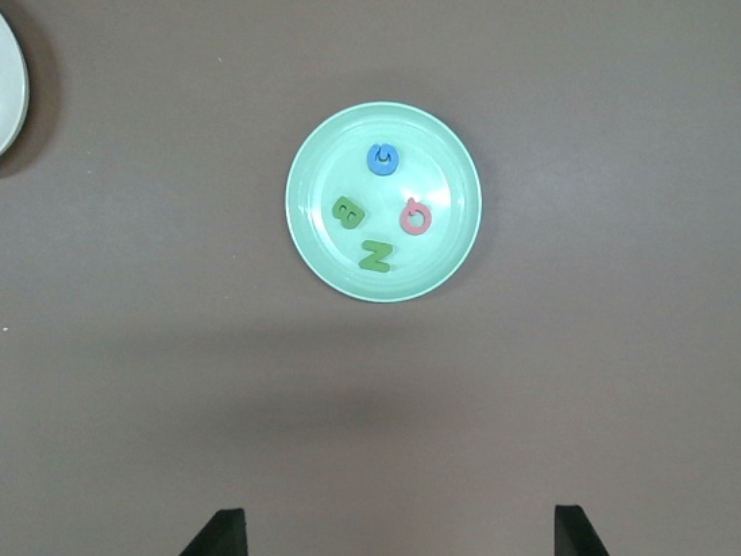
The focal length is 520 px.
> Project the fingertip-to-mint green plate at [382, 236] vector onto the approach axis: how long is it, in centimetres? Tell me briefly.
40.2 cm ahead.
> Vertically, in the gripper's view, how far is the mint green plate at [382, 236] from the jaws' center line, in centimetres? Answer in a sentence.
Moving 10.8 cm up aligns it.
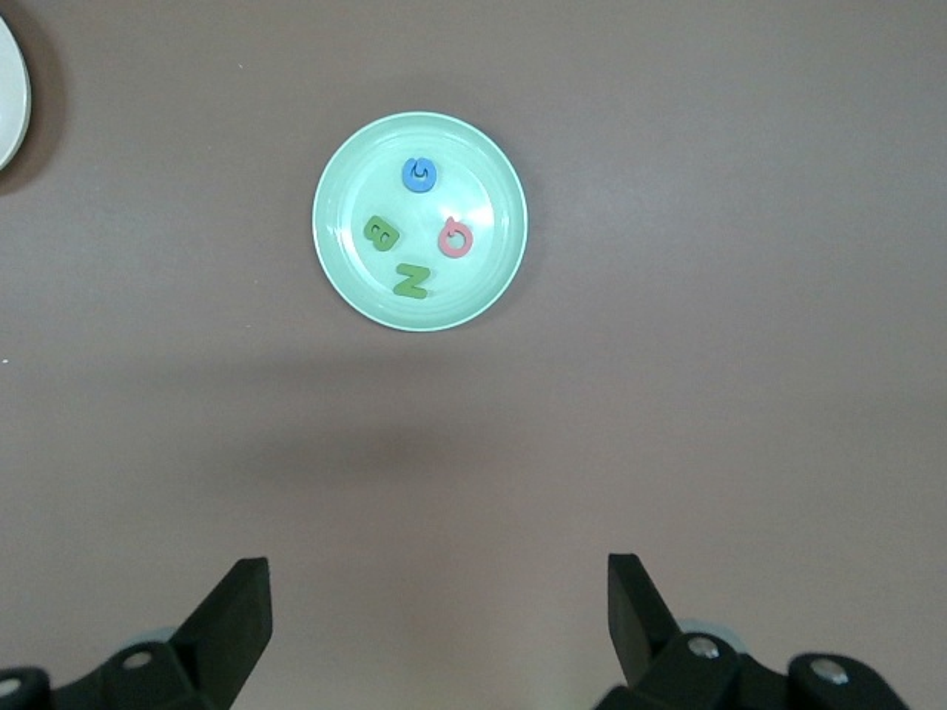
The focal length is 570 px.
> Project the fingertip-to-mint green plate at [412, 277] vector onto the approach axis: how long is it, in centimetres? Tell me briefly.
40.1 cm ahead.
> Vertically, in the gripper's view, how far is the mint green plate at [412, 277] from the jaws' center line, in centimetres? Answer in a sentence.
Moving 9.1 cm up aligns it.
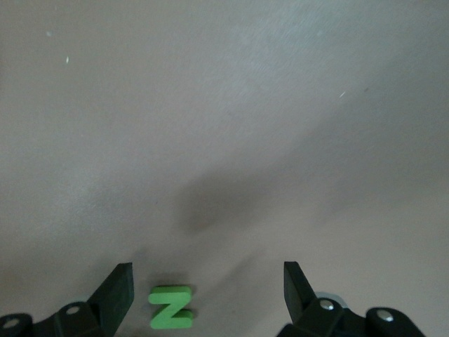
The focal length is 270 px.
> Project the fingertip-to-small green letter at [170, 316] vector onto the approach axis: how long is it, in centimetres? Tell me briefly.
3.5 cm ahead.
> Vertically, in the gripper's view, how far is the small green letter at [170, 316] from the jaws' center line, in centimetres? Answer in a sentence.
Moving 5.6 cm down aligns it.
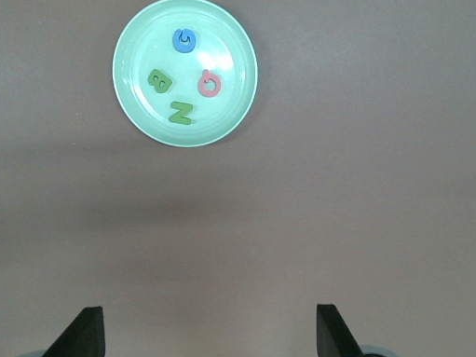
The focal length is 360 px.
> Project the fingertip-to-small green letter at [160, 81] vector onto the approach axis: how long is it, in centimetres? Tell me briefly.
36.8 cm ahead.
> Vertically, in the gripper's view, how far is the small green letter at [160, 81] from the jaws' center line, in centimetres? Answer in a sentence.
Moving 15.8 cm up aligns it.
